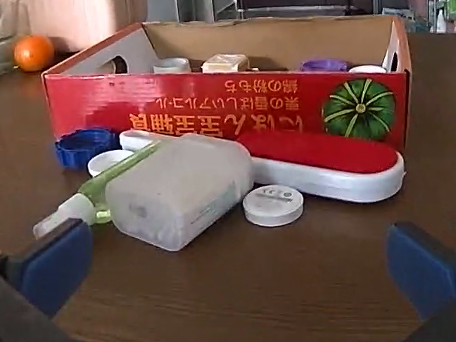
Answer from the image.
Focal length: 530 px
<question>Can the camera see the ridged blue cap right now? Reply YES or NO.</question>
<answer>YES</answer>
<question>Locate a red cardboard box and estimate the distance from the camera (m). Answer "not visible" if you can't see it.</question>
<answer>(x=226, y=113), 0.431 metres</answer>
